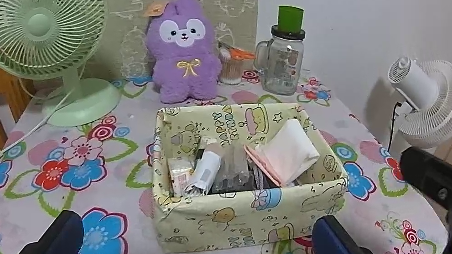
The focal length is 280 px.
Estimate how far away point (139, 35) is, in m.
0.60
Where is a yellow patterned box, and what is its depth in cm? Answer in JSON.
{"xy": [216, 221], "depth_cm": 25.0}
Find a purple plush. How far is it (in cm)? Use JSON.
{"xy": [181, 36], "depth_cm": 51.7}
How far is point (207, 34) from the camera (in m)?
0.54
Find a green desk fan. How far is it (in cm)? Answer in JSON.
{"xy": [41, 15], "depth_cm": 32.6}
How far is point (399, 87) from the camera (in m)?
0.61
